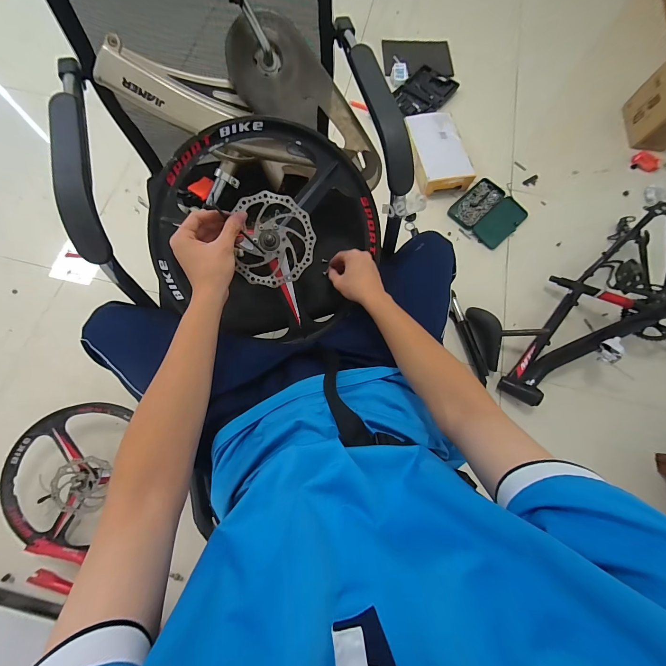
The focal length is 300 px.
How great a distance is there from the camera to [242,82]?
1.685ft

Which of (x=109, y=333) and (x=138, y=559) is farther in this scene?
(x=109, y=333)

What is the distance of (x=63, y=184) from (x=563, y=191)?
1.644 metres

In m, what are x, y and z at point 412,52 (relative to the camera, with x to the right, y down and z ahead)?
(0.380, -1.355, 1.447)

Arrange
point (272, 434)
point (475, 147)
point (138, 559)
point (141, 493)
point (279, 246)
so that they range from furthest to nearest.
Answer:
point (475, 147) → point (279, 246) → point (272, 434) → point (141, 493) → point (138, 559)

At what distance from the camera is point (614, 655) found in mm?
148

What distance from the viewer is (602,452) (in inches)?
38.51

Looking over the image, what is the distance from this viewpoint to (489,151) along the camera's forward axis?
1.286 metres

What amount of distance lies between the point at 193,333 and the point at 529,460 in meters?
0.372

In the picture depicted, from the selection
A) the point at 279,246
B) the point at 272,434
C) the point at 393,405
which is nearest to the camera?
the point at 272,434

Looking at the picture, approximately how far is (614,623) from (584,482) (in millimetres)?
95

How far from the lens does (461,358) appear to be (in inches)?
42.58

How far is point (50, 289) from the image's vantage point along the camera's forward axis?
1.107 metres

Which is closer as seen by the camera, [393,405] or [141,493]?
[141,493]

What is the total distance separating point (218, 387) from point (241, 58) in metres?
0.549

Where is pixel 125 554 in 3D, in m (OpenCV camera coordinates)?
(-0.168, 0.179, 0.237)

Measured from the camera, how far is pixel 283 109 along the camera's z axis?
0.532 metres

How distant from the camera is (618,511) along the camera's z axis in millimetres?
208

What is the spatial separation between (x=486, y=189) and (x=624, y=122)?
76.5 cm

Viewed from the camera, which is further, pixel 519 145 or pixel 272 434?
pixel 519 145

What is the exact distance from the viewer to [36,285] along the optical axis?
1.081 m

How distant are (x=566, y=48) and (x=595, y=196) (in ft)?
3.433

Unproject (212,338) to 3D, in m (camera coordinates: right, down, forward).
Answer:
(-0.154, 0.008, 0.375)
